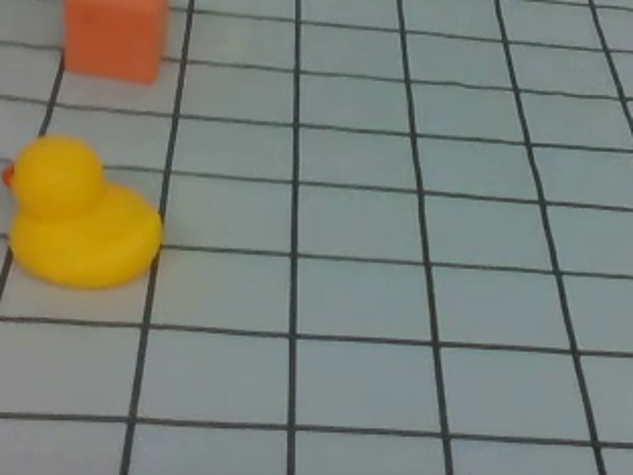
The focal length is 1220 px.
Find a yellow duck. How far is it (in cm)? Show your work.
Position in the image: (87, 233)
Opposite edges: (10, 165), (132, 278)
Span in pixels = √((132 - 10)² + (278 - 165)²) = 166 px
Real span ≈ 4.9 cm
Depth = focal length · real span / span in pixels = 1220 · 4.9 / 166 = 36.0 cm
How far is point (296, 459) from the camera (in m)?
0.341
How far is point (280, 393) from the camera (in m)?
0.358
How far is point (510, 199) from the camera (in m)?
0.441
